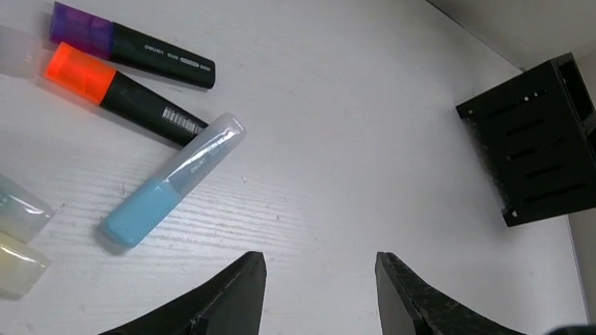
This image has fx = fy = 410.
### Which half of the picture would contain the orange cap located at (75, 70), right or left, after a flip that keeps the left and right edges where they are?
left

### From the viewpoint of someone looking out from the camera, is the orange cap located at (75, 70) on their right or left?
left

